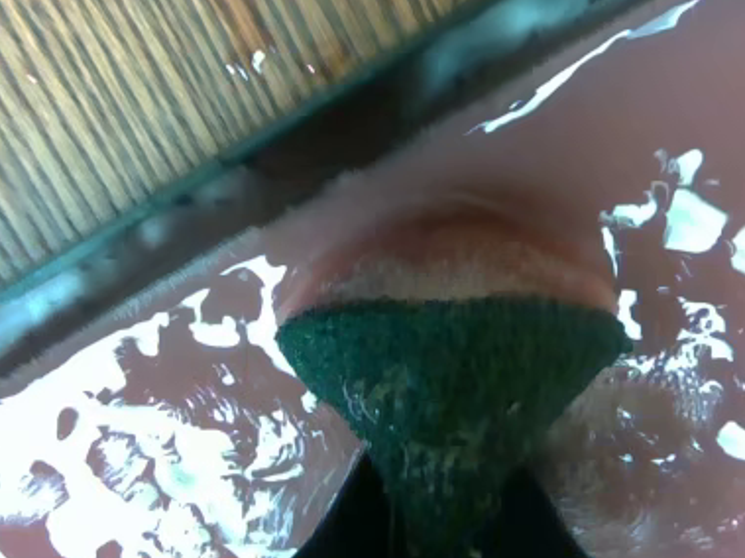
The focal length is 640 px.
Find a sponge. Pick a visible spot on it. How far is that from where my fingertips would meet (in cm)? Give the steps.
Where the fingertips would meet: pixel (435, 446), depth: about 9.5 cm
Sponge: pixel (449, 378), depth: about 7.6 cm
Ahead = object depth - fingertip depth = 7.6 - 9.5 = -1.9 cm
Right of the fingertips: about 0.2 cm
Down from the fingertips: about -1.5 cm
Distance = sqrt(ahead^2 + right^2 + down^2) = sqrt((-1.9)^2 + 0.2^2 + (-1.5)^2) = 2.4 cm
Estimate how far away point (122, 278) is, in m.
0.098
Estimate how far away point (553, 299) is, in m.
0.083
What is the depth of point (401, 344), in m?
0.078
